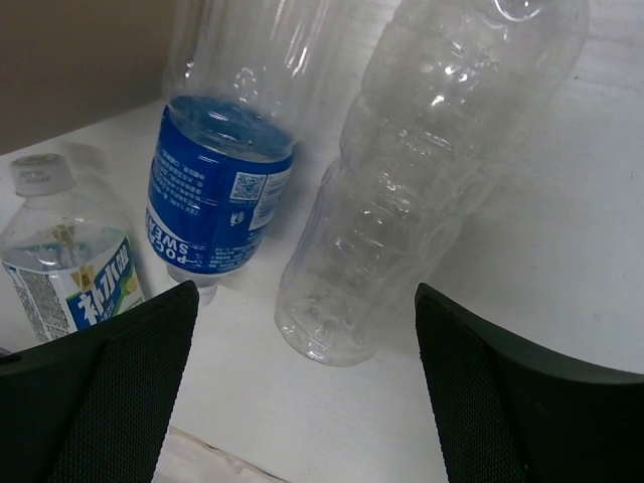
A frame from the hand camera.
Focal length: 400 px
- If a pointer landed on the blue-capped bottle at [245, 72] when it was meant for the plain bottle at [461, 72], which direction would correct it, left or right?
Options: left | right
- right
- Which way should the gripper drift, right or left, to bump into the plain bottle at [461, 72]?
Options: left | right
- right
